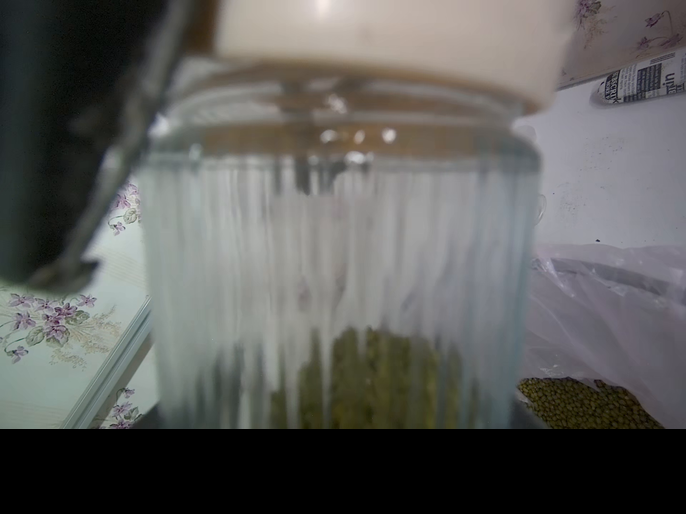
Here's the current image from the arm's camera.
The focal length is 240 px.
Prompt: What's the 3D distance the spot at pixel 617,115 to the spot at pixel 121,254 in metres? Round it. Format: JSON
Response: {"result_m": 0.91}

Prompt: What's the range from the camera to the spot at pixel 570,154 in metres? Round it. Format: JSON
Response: {"result_m": 0.44}

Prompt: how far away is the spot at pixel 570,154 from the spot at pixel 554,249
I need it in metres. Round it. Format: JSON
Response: {"result_m": 0.43}

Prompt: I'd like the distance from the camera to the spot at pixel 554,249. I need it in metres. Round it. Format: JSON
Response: {"result_m": 0.15}

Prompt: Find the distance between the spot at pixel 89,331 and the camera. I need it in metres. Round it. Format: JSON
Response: {"result_m": 0.41}

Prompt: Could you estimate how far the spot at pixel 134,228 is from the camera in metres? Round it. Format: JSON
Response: {"result_m": 0.45}

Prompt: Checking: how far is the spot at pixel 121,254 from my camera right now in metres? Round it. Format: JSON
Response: {"result_m": 0.44}

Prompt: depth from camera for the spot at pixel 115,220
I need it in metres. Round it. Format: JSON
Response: {"result_m": 0.44}

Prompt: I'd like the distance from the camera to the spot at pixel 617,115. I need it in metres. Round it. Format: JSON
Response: {"result_m": 0.41}

